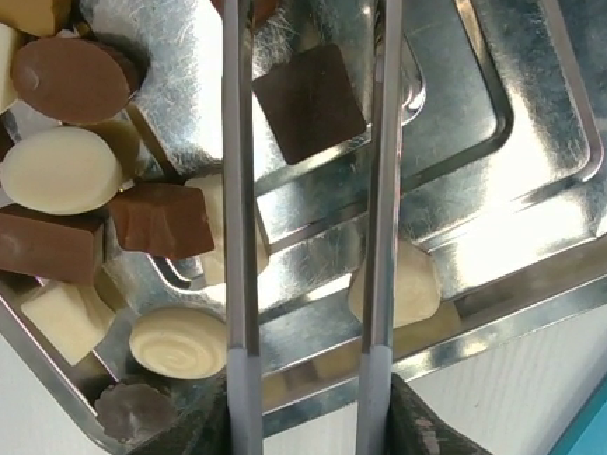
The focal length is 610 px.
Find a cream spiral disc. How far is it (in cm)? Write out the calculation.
Location: (178, 336)
Edges: (178, 308), (178, 378)
Size in pixels = 378 − 308 = 70 px
True size ≈ 2.6 cm
Distance from the camera = focal length × true size / size in pixels = 610 × 2.6 / 70 = 22.7 cm
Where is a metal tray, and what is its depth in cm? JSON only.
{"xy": [582, 140], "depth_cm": 19.5}
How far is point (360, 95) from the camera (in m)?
0.189
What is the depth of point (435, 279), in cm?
20.8
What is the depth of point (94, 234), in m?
0.200
